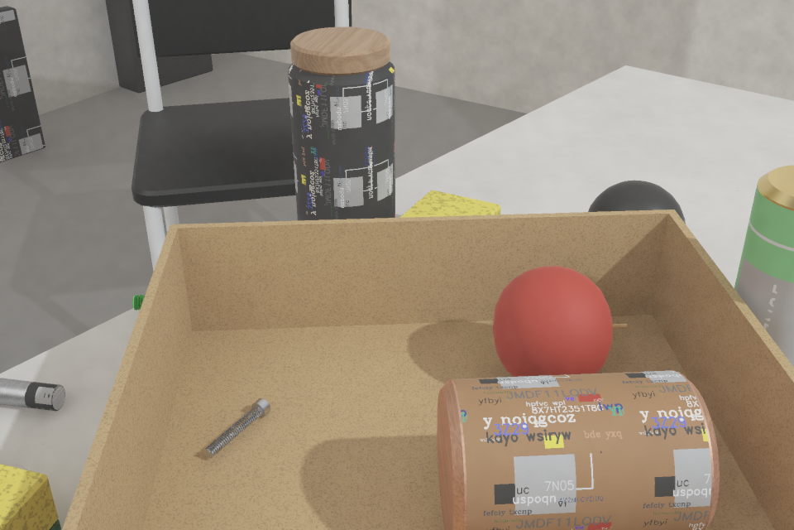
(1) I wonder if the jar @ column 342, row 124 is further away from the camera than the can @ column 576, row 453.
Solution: Yes.
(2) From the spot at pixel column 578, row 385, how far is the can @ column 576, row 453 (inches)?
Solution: 1.3
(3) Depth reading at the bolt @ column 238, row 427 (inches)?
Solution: 18.0
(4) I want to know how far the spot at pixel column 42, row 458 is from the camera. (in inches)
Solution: 17.7
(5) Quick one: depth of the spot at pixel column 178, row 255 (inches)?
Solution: 20.0
